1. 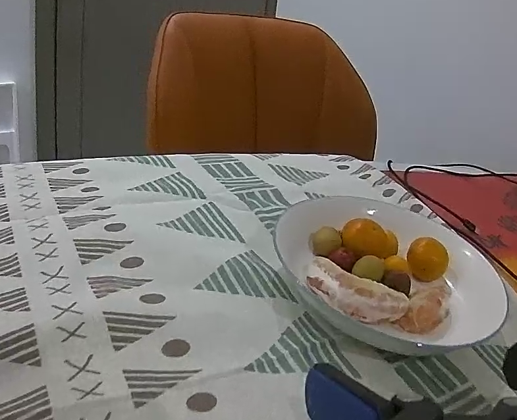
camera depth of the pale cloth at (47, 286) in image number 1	32.2 cm
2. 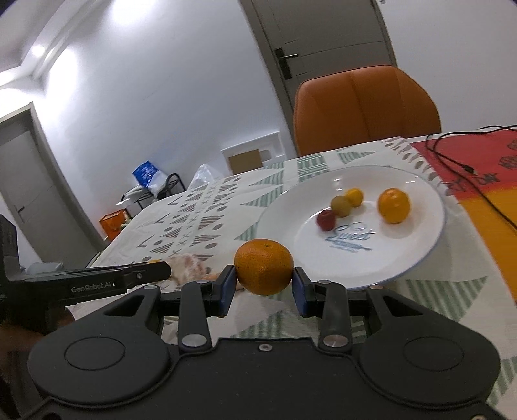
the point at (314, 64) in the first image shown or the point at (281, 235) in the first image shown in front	the point at (281, 235) in the first image shown
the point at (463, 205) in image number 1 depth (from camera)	64.0 cm
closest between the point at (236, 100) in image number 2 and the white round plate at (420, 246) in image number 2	the white round plate at (420, 246) in image number 2
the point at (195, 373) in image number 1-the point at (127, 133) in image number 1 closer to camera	the point at (195, 373) in image number 1
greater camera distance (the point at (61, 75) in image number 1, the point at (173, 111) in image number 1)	the point at (61, 75) in image number 1
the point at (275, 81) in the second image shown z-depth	146.1 cm
